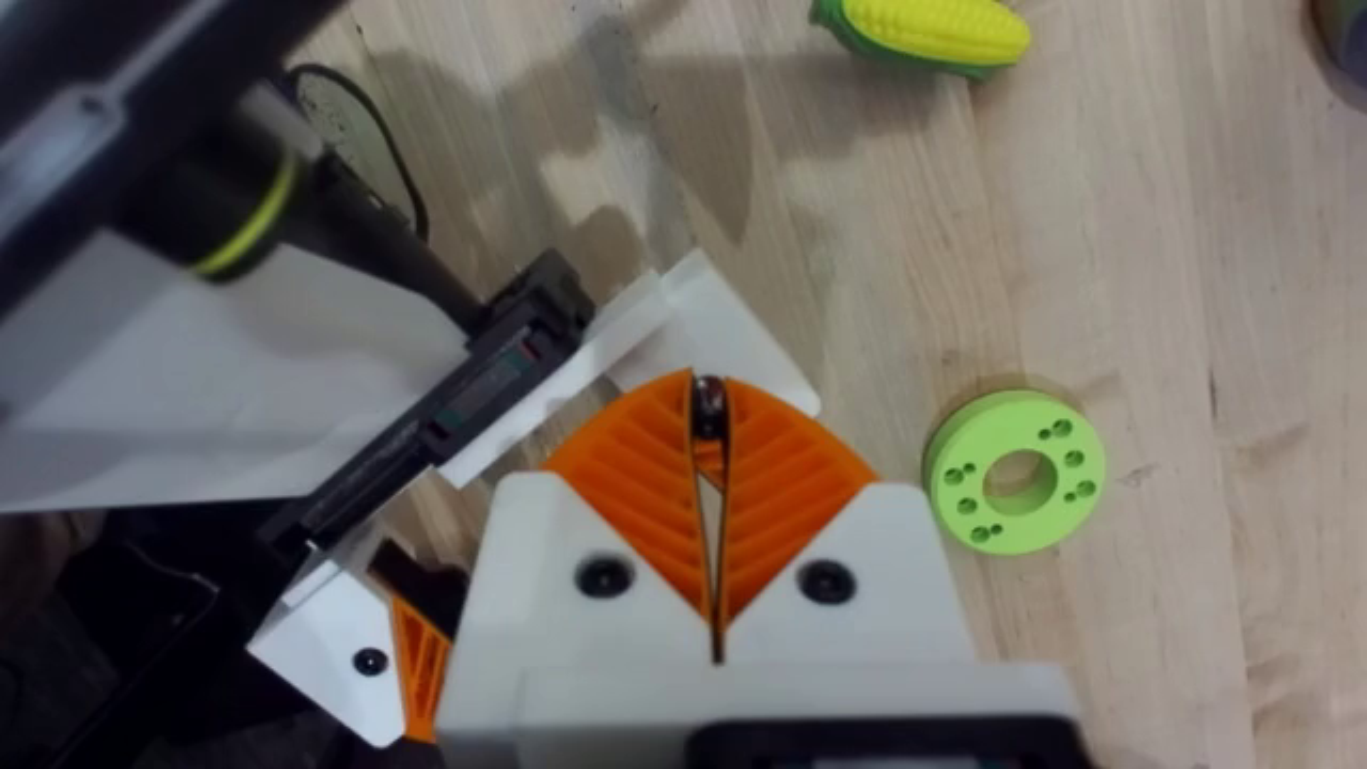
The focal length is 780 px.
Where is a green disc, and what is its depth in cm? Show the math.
Position in the image: (1017, 419)
Edge pixels: (952, 534), (1076, 410)
Apparent size = sqrt((1076 - 952)^2 + (534 - 410)^2) = 175 px
Real size: about 8.7 cm
Depth = focal length * real size / apparent size = 780 * 8.7 / 175 = 38.8 cm
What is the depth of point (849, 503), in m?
0.13
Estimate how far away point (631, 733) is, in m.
0.10
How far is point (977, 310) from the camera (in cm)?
38.5
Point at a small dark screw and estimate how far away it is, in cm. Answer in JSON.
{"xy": [823, 577], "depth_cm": 11.9}
